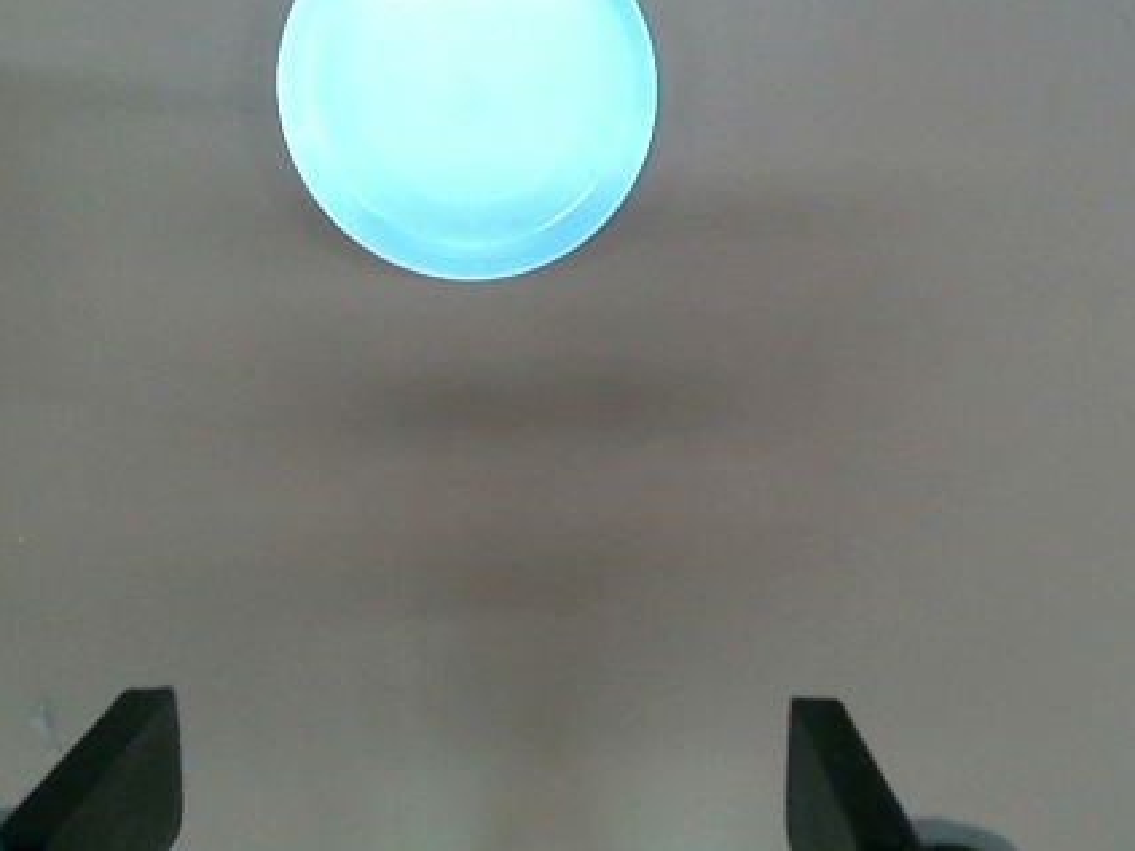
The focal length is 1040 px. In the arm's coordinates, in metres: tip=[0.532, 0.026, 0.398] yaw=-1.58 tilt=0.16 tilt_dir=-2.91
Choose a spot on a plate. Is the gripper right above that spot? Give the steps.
Plate: at (468, 65)
Spot straight below the gripper: (505, 260)
Gap right in the image ~ -0.016 m
Gap up in the image ~ 0.098 m
Image right, in the arm's axes = (cos(yaw), sin(yaw)) = (cos(-1.58), sin(-1.58)) = (-0.009, -1.000)
Image up, in the arm's axes = (-sin(yaw), cos(yaw)) = (1.000, -0.009)
Move = gap right * image right + gap up * image up = -0.016 * (-0.009, -1.000) + 0.098 * (1.000, -0.009) = (0.098, 0.015) m
New position = tip + move = (0.532, 0.026) + (0.098, 0.015) = (0.630, 0.041) m
Distance to move = sqrt(0.098**2 + 0.015**2) = 0.099 m
Lined up (within 0.02 m)? 0.099 >= 0.02, so no
